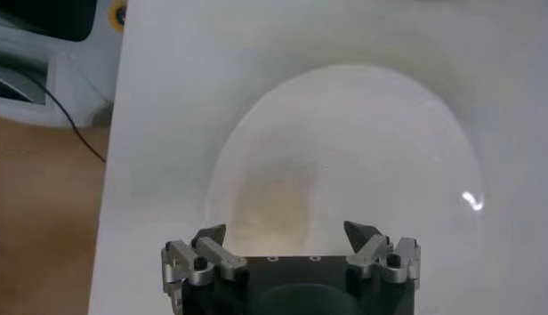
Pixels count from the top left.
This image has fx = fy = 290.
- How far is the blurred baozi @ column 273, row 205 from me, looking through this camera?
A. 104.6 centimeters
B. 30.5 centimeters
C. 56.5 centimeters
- B. 30.5 centimeters
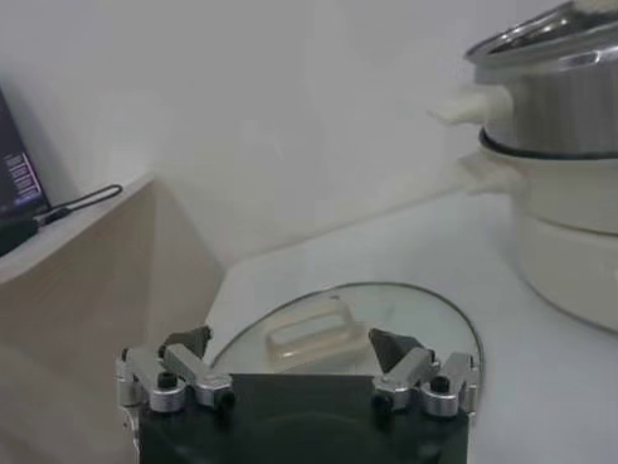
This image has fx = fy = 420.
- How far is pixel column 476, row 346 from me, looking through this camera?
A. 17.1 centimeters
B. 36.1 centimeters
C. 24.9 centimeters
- B. 36.1 centimeters
